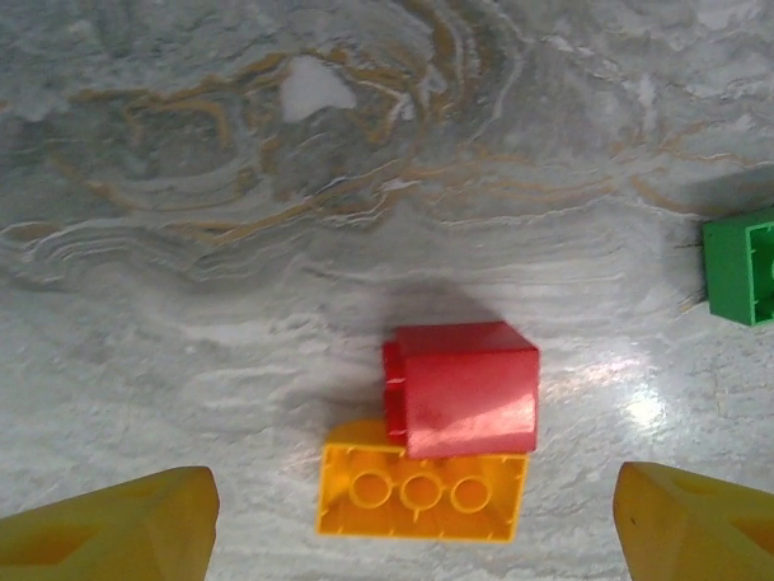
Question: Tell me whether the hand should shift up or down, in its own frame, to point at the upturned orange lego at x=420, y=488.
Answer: Shift down.

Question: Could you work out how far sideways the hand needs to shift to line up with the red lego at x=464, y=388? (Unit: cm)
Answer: My estimate is 1.4cm right.

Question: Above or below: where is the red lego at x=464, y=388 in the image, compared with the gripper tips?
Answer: In the image, the red lego at x=464, y=388 is above the gripper tips.

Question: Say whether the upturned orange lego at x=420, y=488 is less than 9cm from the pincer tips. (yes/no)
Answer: Yes.

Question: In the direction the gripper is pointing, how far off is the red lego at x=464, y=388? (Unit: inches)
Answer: That'd be 1.8in.

